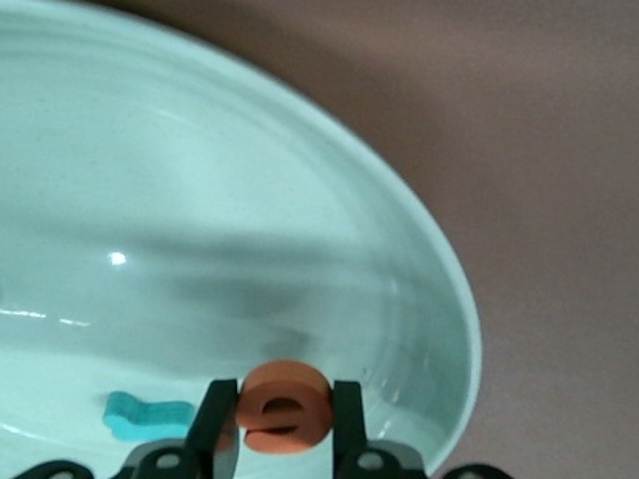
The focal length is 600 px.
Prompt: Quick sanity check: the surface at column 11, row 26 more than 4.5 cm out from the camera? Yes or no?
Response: yes

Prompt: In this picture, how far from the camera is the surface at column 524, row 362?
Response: roughly 18.4 cm

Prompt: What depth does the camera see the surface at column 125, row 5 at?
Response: roughly 11.4 cm

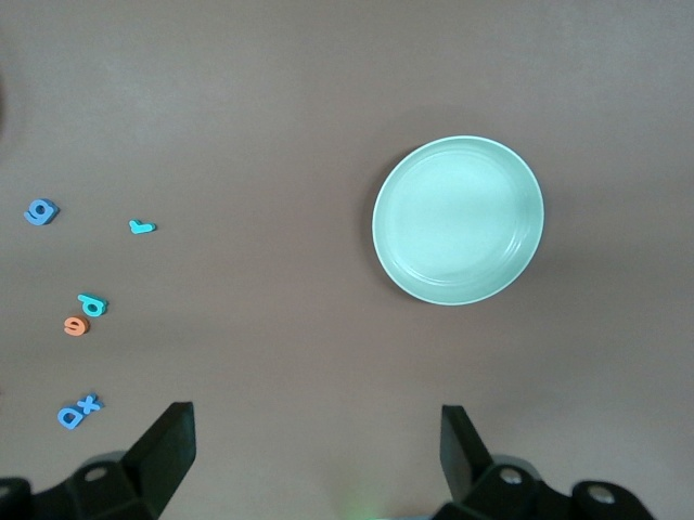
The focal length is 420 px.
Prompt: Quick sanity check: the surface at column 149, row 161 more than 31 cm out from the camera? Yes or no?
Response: yes

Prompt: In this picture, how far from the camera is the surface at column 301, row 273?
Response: roughly 52.2 cm

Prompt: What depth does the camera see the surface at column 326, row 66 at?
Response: roughly 45.3 cm

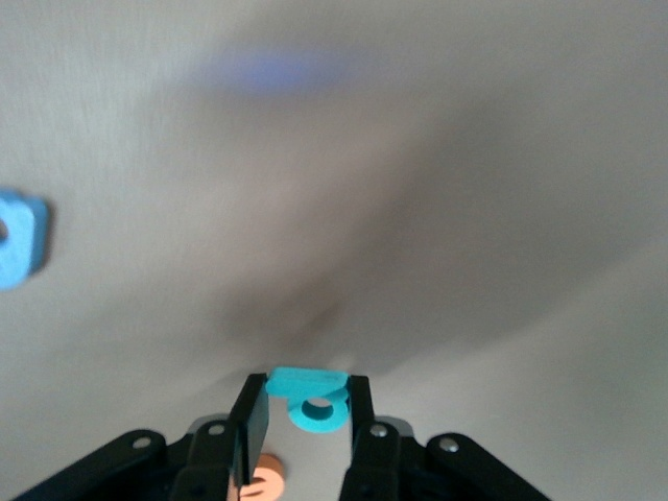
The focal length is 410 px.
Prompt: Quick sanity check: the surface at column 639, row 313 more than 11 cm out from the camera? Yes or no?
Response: yes

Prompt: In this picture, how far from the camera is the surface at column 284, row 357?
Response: roughly 17.1 cm

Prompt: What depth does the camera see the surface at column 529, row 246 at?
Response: roughly 16.8 cm

